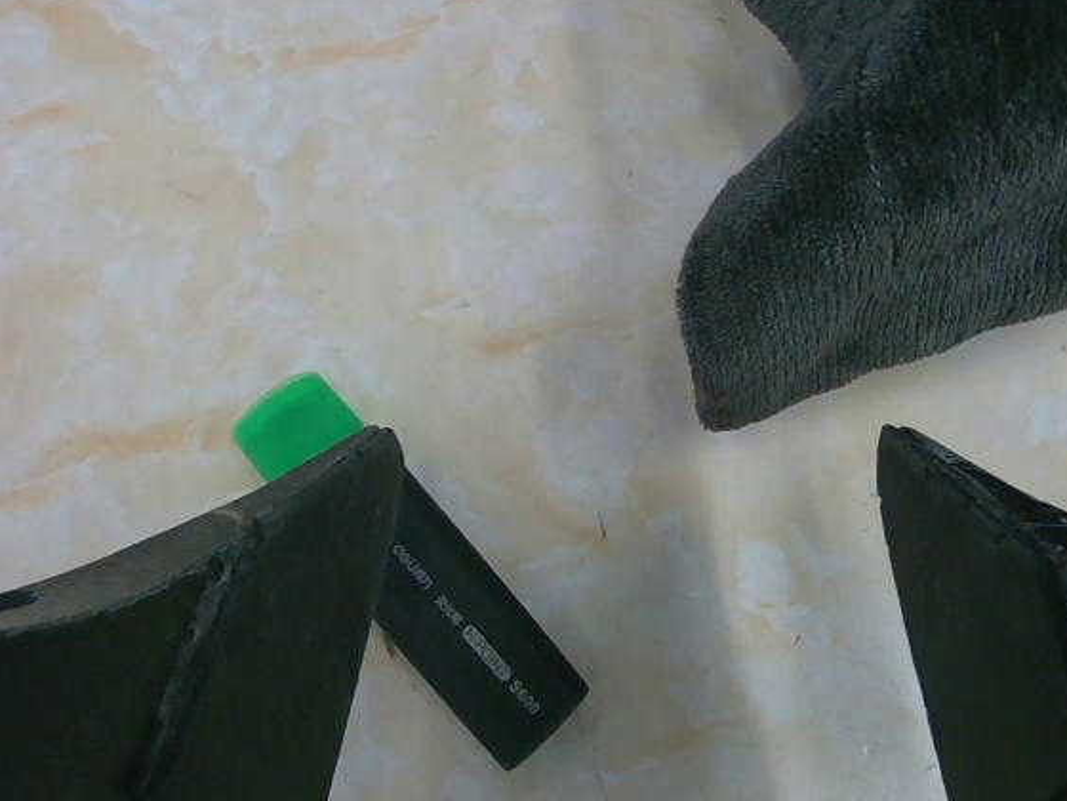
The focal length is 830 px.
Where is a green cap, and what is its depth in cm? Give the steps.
Position in the image: (300, 418)
Opposite edges: (246, 456), (338, 395)
Size in the image = √((338 - 246)² + (456 - 395)²) = 110 px
Physical size ≈ 2.6 cm
Distance = focal length · physical size / size in the image = 830 · 2.6 / 110 = 19.6 cm
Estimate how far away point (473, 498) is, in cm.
20.8
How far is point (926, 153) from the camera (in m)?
0.138
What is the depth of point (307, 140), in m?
0.266
